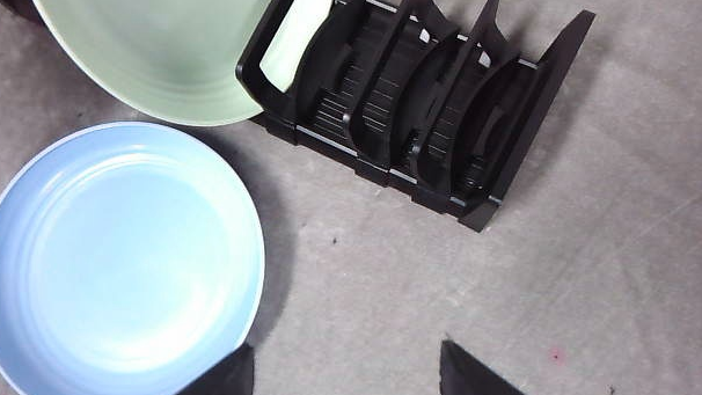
How should I move — left/right, up/down — so the gripper aims at the pale green plate at (158, 28)?
Left 11.2 cm, then up 7.4 cm
Would the gripper still be short of the pale green plate at (158, 28) after advancing 50 cm in the direction it points?
No
How far are you from the blue plate at (119, 265)? Measure from the fingertips.
28.8 cm
